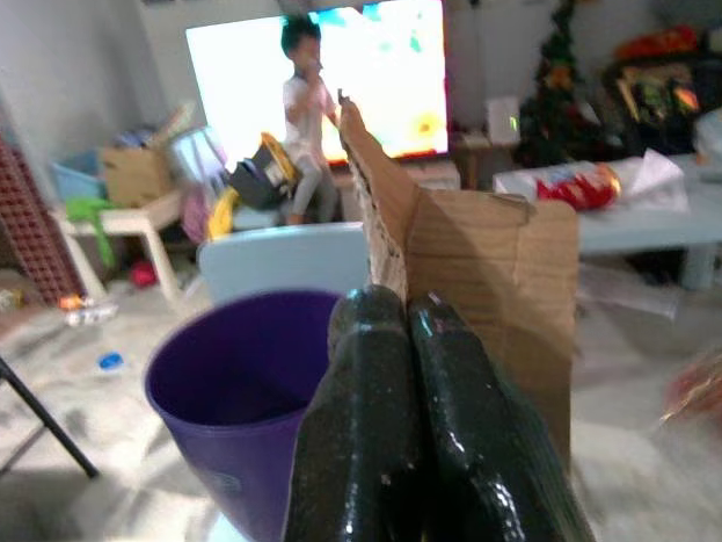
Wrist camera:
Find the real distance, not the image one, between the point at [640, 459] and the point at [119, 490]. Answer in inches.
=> 46.5 in
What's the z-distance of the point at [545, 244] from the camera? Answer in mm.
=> Looks like 144 mm.
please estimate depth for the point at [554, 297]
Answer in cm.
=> Estimated at 14.2 cm.
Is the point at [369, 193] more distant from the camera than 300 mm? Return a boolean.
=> False
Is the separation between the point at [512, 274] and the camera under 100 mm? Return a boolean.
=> False
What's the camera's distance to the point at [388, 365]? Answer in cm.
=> Close to 6.7 cm.
